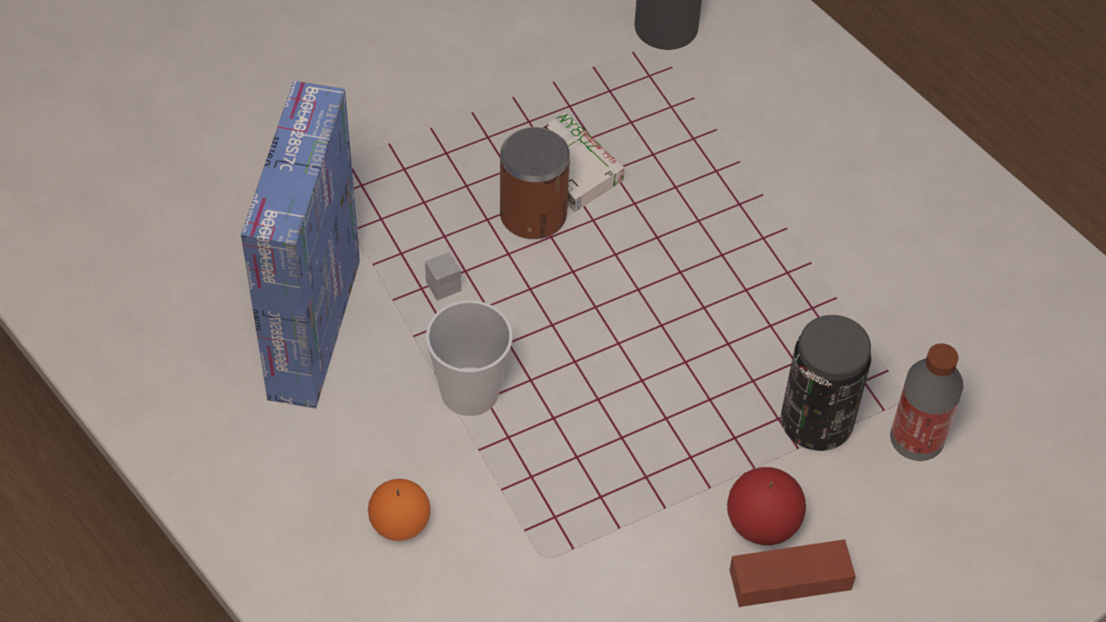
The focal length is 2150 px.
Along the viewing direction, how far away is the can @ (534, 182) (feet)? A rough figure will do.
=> Approximately 7 feet
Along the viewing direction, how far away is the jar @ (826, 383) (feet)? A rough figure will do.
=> Approximately 7 feet
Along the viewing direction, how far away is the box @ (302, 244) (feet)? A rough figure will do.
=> Approximately 7 feet
